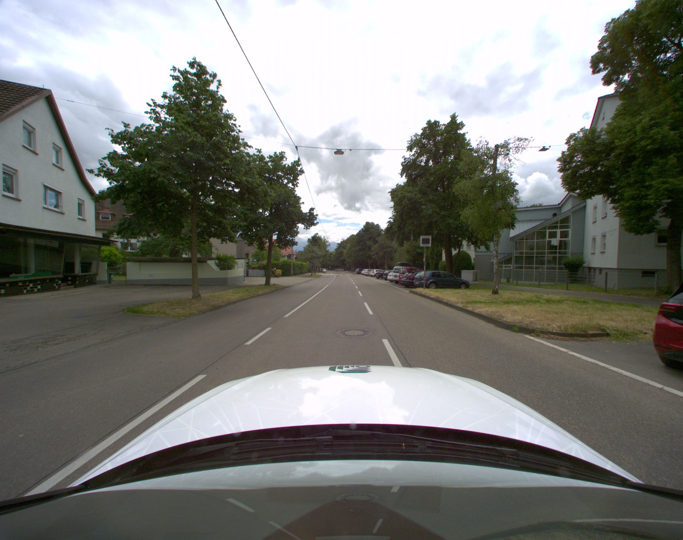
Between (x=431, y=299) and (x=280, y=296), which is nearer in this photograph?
(x=431, y=299)

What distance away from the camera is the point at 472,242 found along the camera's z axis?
27080mm

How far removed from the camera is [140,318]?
7.68 metres

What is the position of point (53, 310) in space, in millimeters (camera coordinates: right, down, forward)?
(-9552, 1350, 8352)

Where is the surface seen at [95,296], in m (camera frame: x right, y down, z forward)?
(-11.56, 1.28, 11.80)

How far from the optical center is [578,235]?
24985mm

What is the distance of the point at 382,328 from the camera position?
6.44 m

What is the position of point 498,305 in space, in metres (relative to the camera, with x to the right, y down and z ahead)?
(5.02, 1.22, 8.45)

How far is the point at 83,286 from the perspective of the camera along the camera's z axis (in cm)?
1591

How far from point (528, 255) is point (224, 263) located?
99.8ft

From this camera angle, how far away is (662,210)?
11.4m

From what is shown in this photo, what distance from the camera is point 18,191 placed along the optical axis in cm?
1238

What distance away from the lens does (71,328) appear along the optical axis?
21.0 feet

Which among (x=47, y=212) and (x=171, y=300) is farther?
(x=47, y=212)

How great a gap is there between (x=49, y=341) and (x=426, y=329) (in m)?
8.27

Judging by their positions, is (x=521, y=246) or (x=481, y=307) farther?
(x=521, y=246)

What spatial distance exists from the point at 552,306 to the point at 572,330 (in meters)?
3.64

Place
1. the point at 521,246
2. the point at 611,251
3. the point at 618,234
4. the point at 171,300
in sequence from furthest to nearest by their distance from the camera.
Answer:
the point at 521,246, the point at 611,251, the point at 618,234, the point at 171,300

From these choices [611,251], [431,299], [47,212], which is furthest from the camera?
[611,251]

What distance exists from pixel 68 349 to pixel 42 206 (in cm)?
1510

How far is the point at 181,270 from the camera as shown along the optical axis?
2009 centimetres

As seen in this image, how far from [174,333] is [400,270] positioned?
66.9ft

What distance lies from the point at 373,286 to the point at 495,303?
12467 mm
